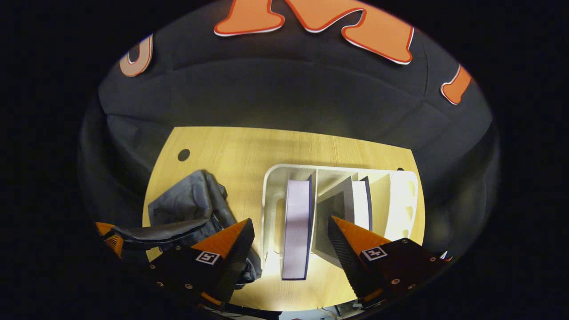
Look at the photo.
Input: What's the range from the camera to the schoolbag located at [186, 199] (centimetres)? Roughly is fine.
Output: about 34 cm
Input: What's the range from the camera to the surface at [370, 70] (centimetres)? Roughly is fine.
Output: about 21 cm
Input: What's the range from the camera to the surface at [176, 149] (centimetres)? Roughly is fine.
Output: about 45 cm
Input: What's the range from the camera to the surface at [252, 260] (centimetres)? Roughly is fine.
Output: about 28 cm
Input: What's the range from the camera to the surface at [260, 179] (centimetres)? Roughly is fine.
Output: about 41 cm
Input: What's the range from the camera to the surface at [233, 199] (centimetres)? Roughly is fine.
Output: about 38 cm
